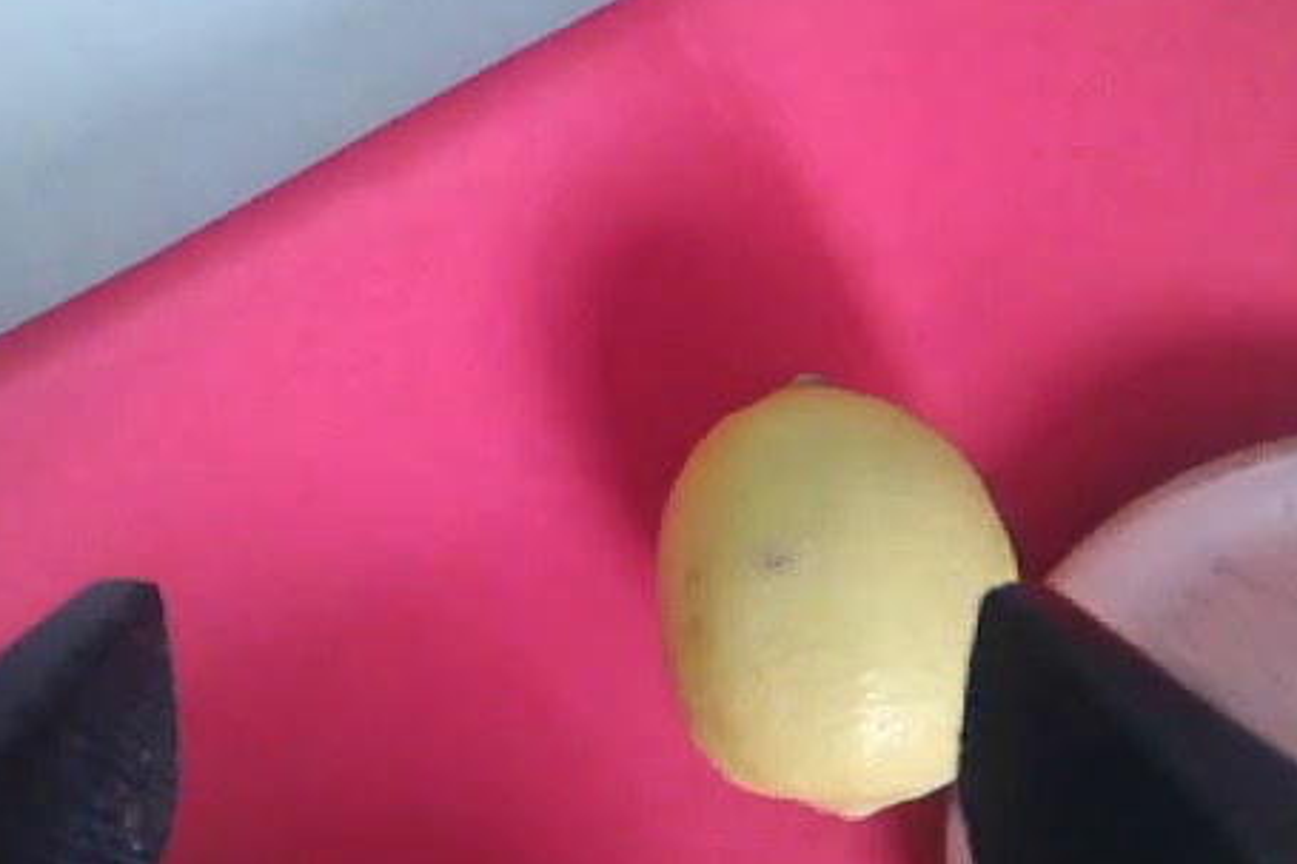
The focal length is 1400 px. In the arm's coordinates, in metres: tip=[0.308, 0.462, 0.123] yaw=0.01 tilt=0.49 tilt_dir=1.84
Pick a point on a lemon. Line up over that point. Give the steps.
Lemon: at (833, 540)
Where the gripper would land: (647, 584)
Error right in the picture ≈ 0.028 m
Error up in the picture ≈ 0.009 m
Picture right, in the arm's axes = (cos(yaw), sin(yaw)) = (cos(0.01), sin(0.01)) = (1.000, 0.010)
Picture up, in the arm's axes = (-sin(yaw), cos(yaw)) = (-0.010, 1.000)
Move = error right · picture right + error up · picture up = 0.028 · (1.000, 0.010) + 0.009 · (-0.010, 1.000) = (0.028, 0.009) m
New position = tip + move = (0.308, 0.462) + (0.028, 0.009) = (0.336, 0.471) m
Distance to move = √(0.028² + 0.009²) = 0.029 m
Lined up before the move (within 0.02 m)? 0.029 ≥ 0.02, so no
